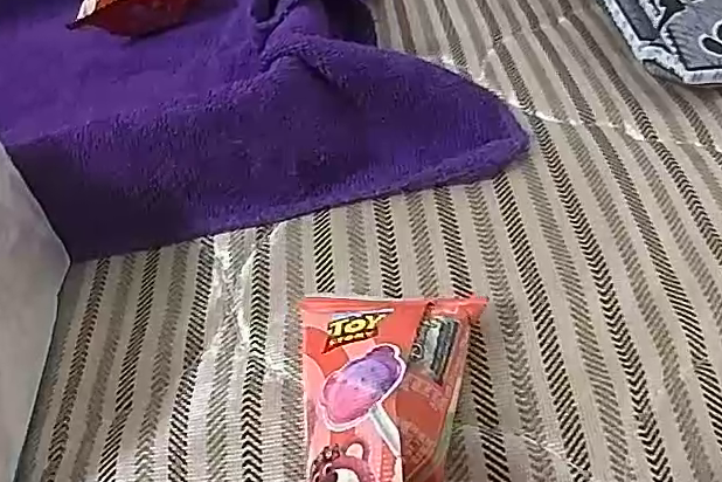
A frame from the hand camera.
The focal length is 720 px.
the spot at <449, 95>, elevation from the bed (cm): 1.7
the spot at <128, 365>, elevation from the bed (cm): 0.0
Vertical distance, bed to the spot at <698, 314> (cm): 0.0
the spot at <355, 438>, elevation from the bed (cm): 2.4
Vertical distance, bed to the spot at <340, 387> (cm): 2.4
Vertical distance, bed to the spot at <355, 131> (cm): 1.8
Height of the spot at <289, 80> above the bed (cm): 3.6
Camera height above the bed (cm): 12.0
